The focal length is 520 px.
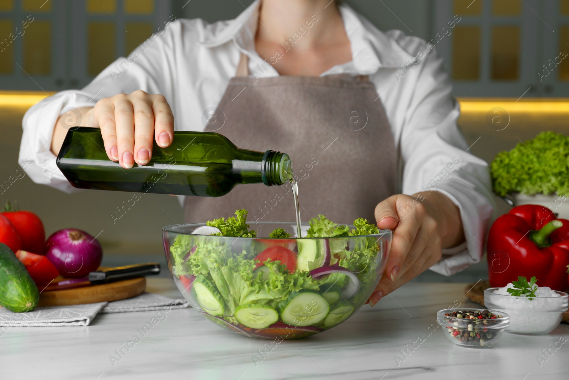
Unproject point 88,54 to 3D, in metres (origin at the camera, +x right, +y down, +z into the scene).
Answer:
(-1.03, -0.71, 2.74)

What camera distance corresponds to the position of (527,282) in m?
0.81

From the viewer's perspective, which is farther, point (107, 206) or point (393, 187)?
point (107, 206)

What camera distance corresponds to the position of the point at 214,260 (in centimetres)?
62

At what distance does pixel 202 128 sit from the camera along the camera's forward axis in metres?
1.36

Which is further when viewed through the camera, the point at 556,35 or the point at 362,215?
the point at 556,35

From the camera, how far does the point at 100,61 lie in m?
2.74

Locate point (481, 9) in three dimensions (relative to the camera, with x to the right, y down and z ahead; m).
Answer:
(1.03, -0.95, 2.73)

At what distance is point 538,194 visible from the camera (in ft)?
3.70

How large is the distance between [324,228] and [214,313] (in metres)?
0.20

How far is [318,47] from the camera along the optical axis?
1.44m

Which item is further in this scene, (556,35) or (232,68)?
(556,35)

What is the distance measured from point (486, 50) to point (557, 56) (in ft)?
1.11

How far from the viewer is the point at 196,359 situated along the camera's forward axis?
0.64m

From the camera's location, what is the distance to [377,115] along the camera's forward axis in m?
1.34

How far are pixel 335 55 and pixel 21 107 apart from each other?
218cm

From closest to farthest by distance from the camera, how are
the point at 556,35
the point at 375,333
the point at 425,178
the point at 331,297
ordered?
the point at 331,297
the point at 375,333
the point at 425,178
the point at 556,35

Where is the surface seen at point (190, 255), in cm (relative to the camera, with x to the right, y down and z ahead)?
(-12, 8, 65)

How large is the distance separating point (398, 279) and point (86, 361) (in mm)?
465

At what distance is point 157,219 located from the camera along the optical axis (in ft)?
9.54

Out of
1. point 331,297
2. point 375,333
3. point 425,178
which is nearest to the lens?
point 331,297

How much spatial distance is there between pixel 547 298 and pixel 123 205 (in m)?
2.52

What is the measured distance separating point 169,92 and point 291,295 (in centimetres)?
92
